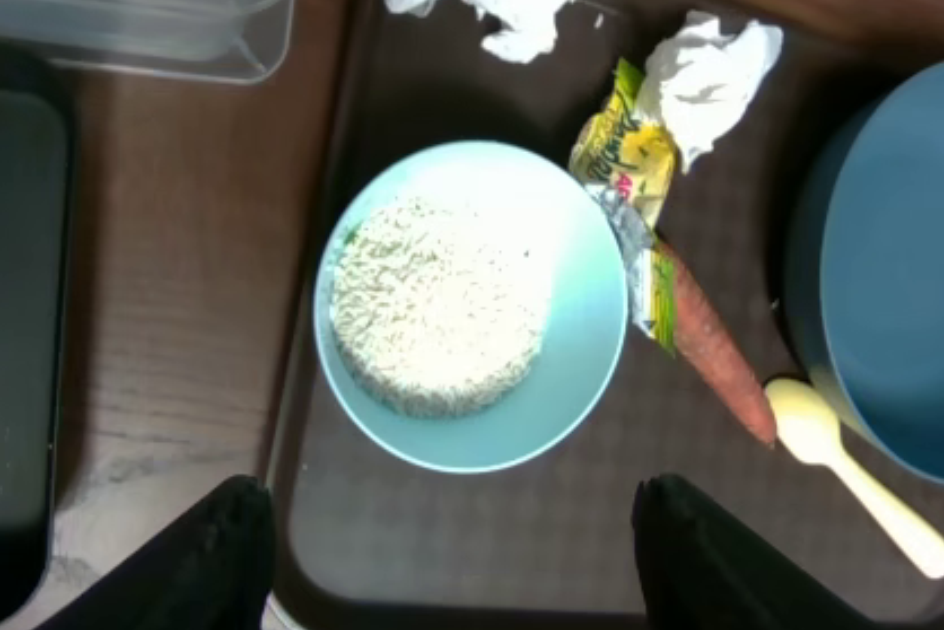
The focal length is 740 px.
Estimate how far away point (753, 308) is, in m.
0.357
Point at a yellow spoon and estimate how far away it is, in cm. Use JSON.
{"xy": [807, 418], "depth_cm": 35.2}
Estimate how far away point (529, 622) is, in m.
0.322
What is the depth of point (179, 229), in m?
0.278
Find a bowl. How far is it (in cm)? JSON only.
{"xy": [491, 441], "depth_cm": 28.3}
